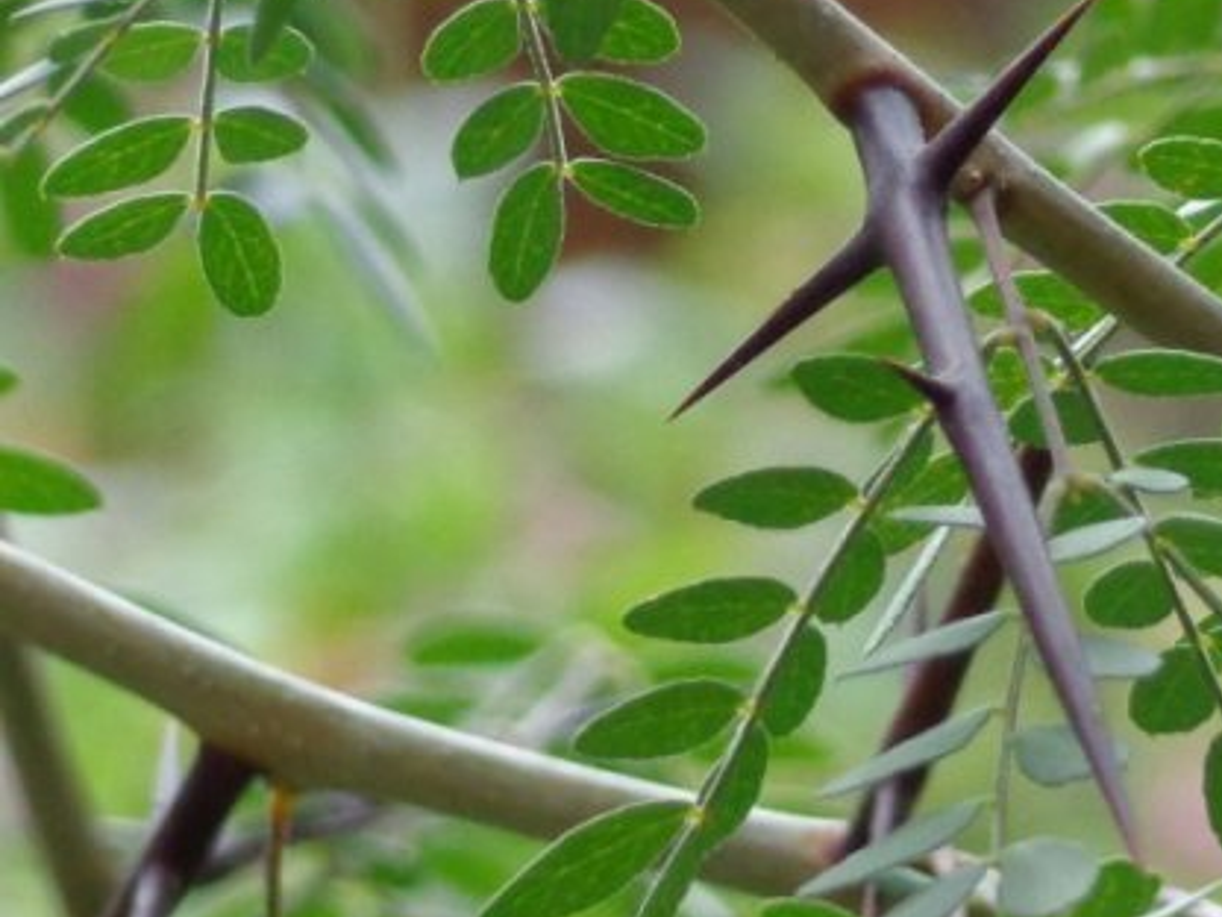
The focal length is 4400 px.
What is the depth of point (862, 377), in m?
0.420
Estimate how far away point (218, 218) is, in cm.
46.2
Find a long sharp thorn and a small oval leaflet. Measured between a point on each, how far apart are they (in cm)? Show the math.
Long sharp thorn: at (794, 310), depth ≈ 40.3 cm
Small oval leaflet: at (712, 609), depth ≈ 43.7 cm
Gap in the image plane ≈ 3.1 cm
Depth gap = 43.7 - 40.3 = 3.4 cm
Straight-line distance = √(gap in the image plane² + depth gap²) = √(3.1² + 3.4²) = 4.6 cm
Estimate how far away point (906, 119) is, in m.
0.407
